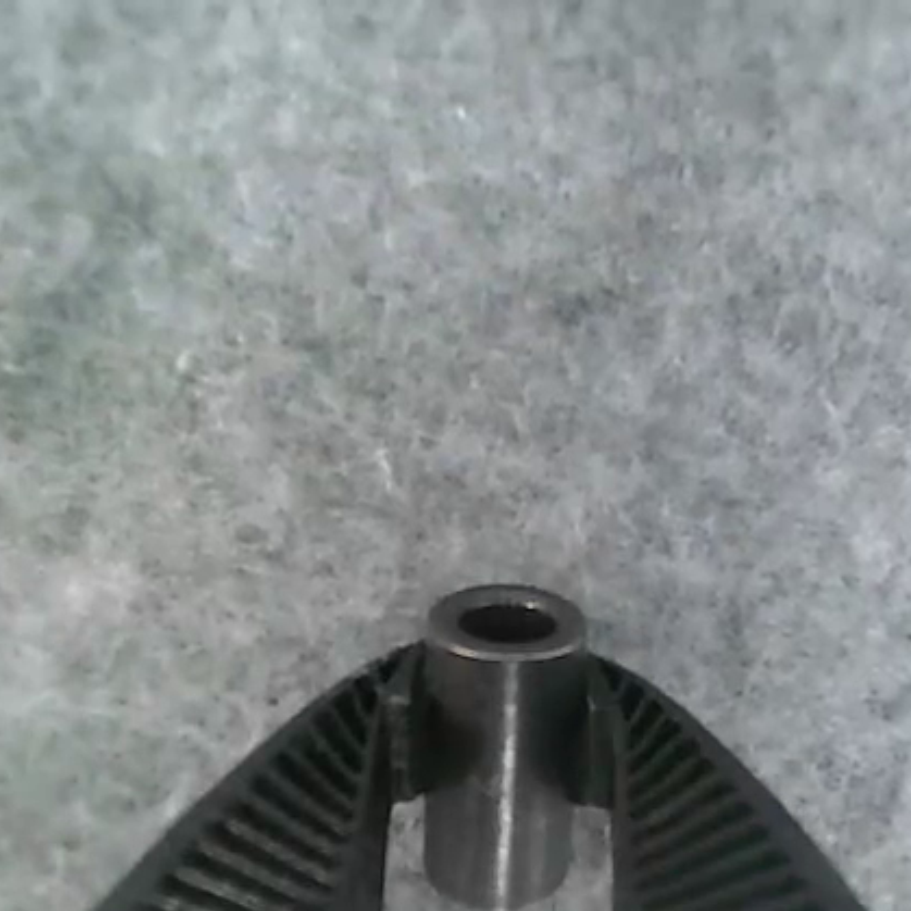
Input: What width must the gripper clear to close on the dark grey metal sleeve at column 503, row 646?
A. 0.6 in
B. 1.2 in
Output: A. 0.6 in
